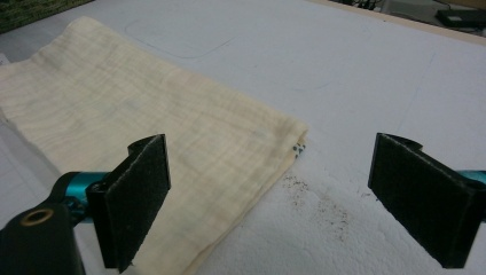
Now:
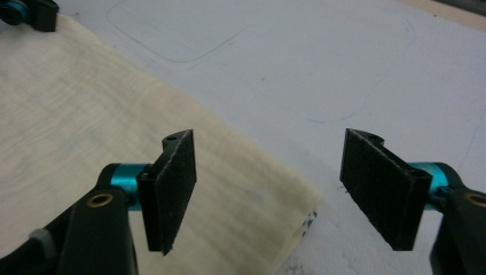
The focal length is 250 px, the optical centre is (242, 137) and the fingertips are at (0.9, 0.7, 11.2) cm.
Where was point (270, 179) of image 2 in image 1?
[270, 122]
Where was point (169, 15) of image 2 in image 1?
[177, 27]
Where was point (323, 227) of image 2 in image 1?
[310, 153]
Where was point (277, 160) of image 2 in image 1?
[273, 111]
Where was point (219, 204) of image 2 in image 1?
[233, 141]
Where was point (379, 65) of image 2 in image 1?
[345, 54]
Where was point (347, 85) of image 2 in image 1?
[322, 67]
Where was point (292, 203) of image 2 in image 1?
[287, 133]
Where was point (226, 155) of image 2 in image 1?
[236, 109]
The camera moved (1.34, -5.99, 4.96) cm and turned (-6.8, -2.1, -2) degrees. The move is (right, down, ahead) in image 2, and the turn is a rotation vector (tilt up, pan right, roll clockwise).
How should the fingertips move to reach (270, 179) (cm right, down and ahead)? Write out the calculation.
Match in image 1: (270, 122)
Lens distortion: small
Corrected for the turn = (270, 122) rotated by (6.8, 2.1, 2) degrees = (281, 93)
Shift in y = 93 − 179 = -86 px
Pixels from centre = 93 − 137 = -44 px
Depth = (focal length × move down − pixels from centre × move ahead) ÷ shift = (250 × (-5.99) − (-44) × 4.96) ÷ (-86) = (-1497.5 − (-218.24)) ÷ (-86) = -1279.26 ÷ (-86) = 14.9 cm
Right of the camera = (x − centre x) × depth ÷ focal length = (270 − 242) × 14.9 ÷ 250 = 1.7 cm
Down from the camera = (y − centre y) × depth ÷ focal length = (179 − 137) × 14.9 ÷ 250 = 2.5 cm
From the fingertips = (right, down, depth) − fingertips = (1.7, 2.5, 14.9) − (0.9, 0.7, 11.2) = (0.8, 1.8, 3.7) cm
Would the fingertips close on that exact spot? no
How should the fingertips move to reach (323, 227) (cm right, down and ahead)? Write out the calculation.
Match in image 1: (310, 153)
Lens distortion: small
Corrected for the turn = (310, 153) rotated by (6.8, 2.1, 2) degrees = (320, 126)
Shift in y = 126 − 227 = -101 px
Pixels from centre = 126 − 137 = -11 px
Depth = (focal length × move down − pixels from centre × move ahead) ÷ shift = (250 × (-5.99) − (-11) × 4.96) ÷ (-101) = (-1497.5 − (-54.56)) ÷ (-101) = -1442.94 ÷ (-101) = 14.3 cm
Right of the camera = (x − centre x) × depth ÷ focal length = (323 − 242) × 14.3 ÷ 250 = 4.6 cm
Down from the camera = (y − centre y) × depth ÷ focal length = (227 − 137) × 14.3 ÷ 250 = 5.1 cm
From the fingertips = (right, down, depth) − fingertips = (4.6, 5.1, 14.3) − (0.9, 0.7, 11.2) = (3.7, 4.4, 3.1) cm
Would the fingertips close on that exact spot? no
